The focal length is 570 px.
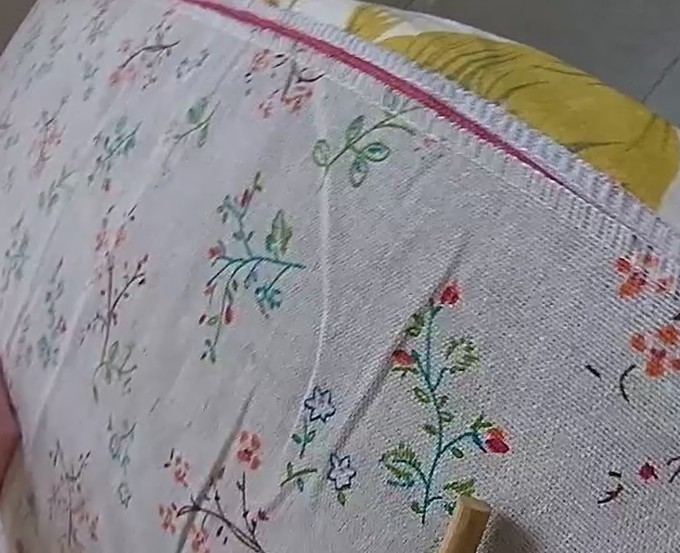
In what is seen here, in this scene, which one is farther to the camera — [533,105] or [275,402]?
[275,402]

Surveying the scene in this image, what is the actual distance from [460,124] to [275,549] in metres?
0.121

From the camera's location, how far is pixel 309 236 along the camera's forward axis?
0.158 meters

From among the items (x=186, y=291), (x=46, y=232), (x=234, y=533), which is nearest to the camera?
(x=234, y=533)

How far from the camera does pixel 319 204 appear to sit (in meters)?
0.158

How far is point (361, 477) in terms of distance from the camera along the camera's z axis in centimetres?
13.2

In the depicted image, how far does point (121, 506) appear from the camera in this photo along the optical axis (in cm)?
19.3

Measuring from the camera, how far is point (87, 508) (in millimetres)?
209

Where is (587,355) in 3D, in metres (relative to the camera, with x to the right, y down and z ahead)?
(0.049, 0.014, 0.104)

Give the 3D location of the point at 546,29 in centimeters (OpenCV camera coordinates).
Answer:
(18.3, -25.5, 49.9)

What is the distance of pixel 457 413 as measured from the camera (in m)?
0.120

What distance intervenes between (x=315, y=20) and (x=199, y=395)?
12.8 centimetres

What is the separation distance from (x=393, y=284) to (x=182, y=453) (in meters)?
0.092

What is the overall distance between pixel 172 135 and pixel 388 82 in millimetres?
103

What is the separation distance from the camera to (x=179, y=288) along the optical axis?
192 millimetres

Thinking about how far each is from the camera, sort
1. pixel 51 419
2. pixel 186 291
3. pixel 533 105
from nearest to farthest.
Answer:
pixel 533 105
pixel 186 291
pixel 51 419

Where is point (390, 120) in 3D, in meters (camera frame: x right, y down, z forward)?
(0.012, -0.042, 0.148)

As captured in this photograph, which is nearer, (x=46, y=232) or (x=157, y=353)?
(x=157, y=353)

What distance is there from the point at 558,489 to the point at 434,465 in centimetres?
2.9

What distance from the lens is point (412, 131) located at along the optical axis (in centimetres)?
14.3

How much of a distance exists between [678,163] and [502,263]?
0.045 metres

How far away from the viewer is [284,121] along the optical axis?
176 mm

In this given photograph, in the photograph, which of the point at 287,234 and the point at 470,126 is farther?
the point at 287,234
